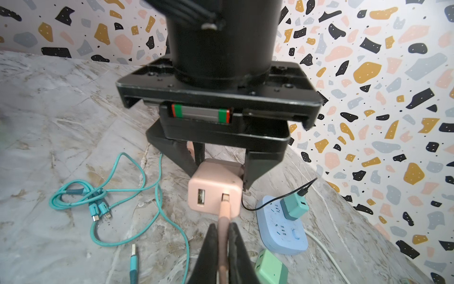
move to the blue power strip in tool frame: Right: 11 centimeters / down: 19 centimeters / forward: 13 centimeters
fingertip advance needed to reach the pink adapter: 3 centimeters
vertical end effector jog to the pink adapter in wrist frame: Up: 1 centimeter
